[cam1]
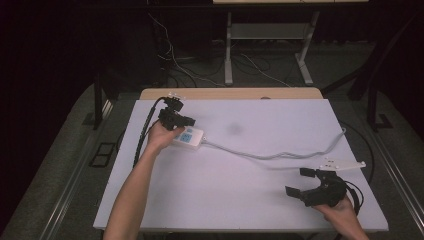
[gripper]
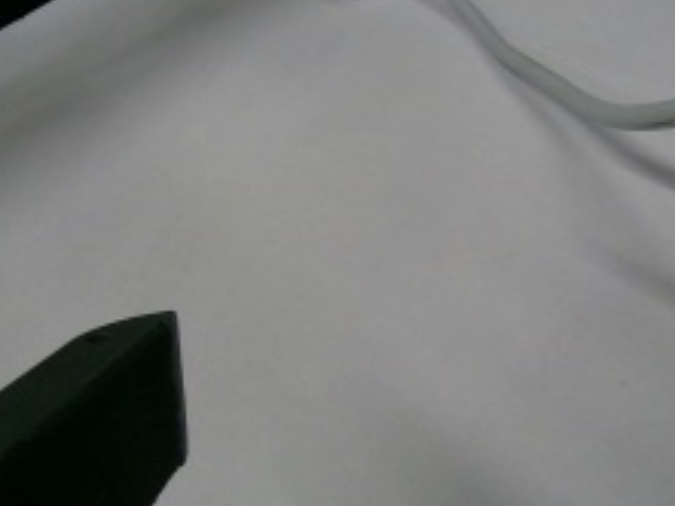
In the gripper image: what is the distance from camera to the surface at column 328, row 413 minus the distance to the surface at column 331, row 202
roughly -6.3 cm
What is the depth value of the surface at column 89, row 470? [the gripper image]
roughly 7.5 cm
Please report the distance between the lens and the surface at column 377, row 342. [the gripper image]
roughly 20.7 cm
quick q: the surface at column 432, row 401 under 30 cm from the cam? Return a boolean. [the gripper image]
true
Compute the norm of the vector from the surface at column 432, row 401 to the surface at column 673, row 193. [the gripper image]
roughly 9.9 cm
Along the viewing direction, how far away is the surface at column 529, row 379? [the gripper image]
roughly 17.6 cm
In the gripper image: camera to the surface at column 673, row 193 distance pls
roughly 19.5 cm
